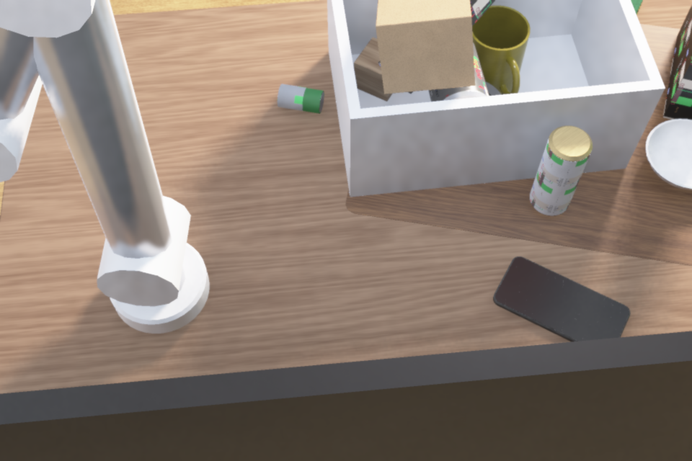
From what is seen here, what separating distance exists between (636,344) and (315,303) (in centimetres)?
57.2

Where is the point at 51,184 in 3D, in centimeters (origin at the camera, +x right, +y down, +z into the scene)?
(-39.9, -6.3, 117.2)

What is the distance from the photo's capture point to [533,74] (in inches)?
49.73

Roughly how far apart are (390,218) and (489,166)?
0.147 m

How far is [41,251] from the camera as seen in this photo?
1.119 metres

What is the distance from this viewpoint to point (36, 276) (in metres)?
1.101

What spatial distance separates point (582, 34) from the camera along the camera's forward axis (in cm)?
125.4

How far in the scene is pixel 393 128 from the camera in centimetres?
104.0

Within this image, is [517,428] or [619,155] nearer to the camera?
[517,428]

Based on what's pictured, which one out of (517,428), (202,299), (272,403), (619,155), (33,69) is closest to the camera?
(272,403)

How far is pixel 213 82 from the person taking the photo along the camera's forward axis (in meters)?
1.262

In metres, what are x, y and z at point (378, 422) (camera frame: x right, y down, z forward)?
(0.022, 0.133, 0.598)

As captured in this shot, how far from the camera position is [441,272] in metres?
1.103

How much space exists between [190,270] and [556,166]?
0.465 m

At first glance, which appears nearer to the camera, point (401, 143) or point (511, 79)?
point (401, 143)

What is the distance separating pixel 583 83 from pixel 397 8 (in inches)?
14.36

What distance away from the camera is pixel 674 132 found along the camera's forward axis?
47.05 inches
